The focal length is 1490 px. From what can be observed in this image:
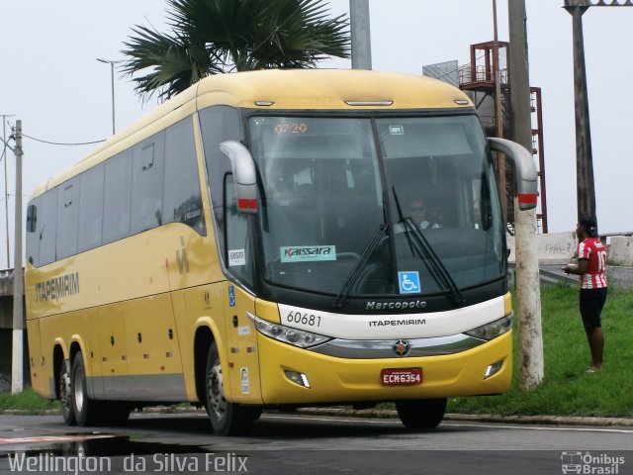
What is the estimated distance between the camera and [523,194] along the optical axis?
14.0 m

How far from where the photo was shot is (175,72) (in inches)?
972

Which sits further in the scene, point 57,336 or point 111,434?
point 57,336

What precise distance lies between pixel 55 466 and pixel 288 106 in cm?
443

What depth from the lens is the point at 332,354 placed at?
13.2 metres

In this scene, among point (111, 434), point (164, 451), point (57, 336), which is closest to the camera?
point (164, 451)

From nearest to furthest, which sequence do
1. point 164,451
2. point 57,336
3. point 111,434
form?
point 164,451 < point 111,434 < point 57,336

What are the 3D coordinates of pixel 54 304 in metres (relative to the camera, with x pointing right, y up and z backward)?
(-3.93, -1.00, -22.33)

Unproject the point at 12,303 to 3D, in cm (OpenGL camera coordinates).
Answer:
(-1155, -250, -5641)

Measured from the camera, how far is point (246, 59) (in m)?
25.0

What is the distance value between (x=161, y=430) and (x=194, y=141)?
13.5 ft

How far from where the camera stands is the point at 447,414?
55.0 feet

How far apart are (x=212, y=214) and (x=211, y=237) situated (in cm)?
24

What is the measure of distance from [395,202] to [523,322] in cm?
367

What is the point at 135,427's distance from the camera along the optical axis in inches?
762

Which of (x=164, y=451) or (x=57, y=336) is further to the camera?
(x=57, y=336)

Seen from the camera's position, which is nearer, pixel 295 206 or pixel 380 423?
pixel 295 206

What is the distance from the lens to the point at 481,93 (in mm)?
76438

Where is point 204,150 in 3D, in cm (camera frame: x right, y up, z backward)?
(-112, 86, -1478)

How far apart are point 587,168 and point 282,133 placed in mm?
13603

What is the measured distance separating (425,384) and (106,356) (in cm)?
694

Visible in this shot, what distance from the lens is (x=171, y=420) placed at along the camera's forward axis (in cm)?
2202

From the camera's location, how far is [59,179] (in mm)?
22375
